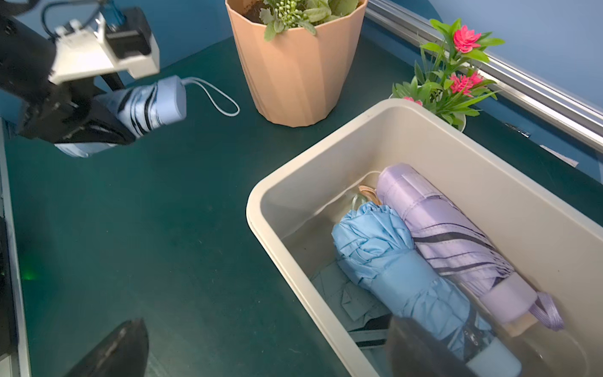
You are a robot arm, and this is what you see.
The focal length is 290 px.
Estimate the distance between the camera and the point at (53, 99). 8.7 inches.
How far away from the viewer does the point at (49, 241) sit? 14.5 inches.
What is the distance between the camera and the point at (448, 113)? 14.7 inches.
What depth does the camera see the point at (545, 364) at? 12.6 inches.
Give me the depth of the point at (18, 275). 13.3 inches.
Determine the distance from the point at (49, 241) to the point at (418, 204). 19.1 inches.
I want to know how far the point at (418, 204) is from the camera. 11.9 inches.
Can you tell how far the point at (426, 303) is from the camera? 10.5 inches.
